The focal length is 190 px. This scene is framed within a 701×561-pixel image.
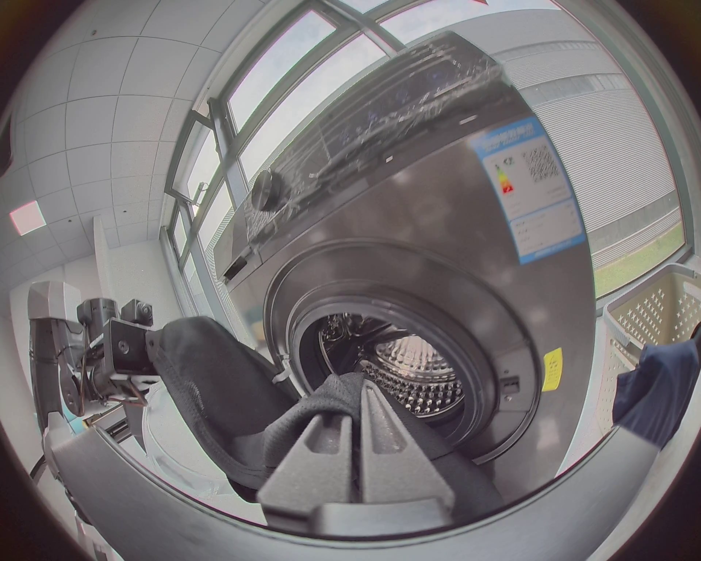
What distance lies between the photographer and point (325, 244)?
217 mm

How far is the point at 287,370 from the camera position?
1.206 feet

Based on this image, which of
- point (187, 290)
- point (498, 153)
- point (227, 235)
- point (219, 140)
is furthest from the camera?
point (187, 290)

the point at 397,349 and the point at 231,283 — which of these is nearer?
the point at 231,283

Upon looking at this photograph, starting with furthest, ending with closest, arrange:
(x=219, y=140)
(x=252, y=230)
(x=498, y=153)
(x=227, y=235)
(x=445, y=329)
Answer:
(x=219, y=140) → (x=227, y=235) → (x=252, y=230) → (x=445, y=329) → (x=498, y=153)

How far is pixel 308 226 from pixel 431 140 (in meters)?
0.16

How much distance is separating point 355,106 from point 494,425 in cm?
40.8

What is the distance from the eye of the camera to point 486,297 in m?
0.15

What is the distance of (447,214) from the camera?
144 mm

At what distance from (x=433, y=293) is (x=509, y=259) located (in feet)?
0.25

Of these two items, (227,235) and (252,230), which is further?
(227,235)

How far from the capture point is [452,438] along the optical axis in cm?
20.7

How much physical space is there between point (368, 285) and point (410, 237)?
0.246ft

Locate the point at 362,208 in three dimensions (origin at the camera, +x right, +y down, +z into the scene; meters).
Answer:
(0.011, -0.072, 0.180)

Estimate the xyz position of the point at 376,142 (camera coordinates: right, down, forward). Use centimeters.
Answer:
(2.3, -12.4, 14.7)

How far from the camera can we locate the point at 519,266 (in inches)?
4.88

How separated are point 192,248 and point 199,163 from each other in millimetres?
1151

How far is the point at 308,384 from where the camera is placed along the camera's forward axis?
345mm

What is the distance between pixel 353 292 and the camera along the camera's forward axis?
0.23 metres

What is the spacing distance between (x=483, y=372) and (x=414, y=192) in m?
0.20

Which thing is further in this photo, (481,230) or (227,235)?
(227,235)

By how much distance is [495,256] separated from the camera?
0.13m

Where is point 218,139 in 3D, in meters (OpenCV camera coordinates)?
(-1.184, -1.267, 1.235)
